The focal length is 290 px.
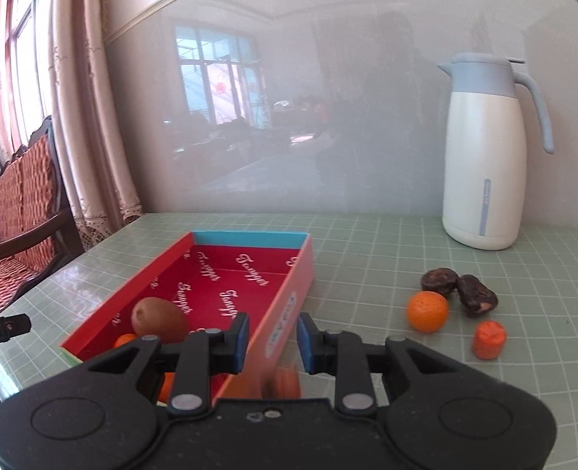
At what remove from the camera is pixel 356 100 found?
0.444 meters

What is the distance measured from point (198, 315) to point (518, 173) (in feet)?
1.416

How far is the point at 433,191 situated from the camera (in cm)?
45.3

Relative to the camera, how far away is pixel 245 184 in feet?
1.960

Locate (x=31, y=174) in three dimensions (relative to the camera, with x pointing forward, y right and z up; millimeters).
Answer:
(754, -964, 246)

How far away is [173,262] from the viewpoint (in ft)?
1.100

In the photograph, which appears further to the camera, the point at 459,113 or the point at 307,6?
the point at 307,6

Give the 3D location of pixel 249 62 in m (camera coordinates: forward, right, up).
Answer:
(0.481, -0.070, 0.330)

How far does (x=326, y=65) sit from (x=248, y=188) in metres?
0.294

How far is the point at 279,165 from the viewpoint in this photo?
1.806 ft

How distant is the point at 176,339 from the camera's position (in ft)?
0.778

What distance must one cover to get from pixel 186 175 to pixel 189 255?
13.69 inches

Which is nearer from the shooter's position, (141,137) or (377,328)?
(377,328)

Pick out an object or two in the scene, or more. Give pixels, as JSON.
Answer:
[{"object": "brown fruit", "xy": [285, 382]}]

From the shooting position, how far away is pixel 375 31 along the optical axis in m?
0.375

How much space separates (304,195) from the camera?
555 millimetres

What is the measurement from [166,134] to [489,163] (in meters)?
0.651

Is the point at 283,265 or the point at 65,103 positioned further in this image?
the point at 65,103
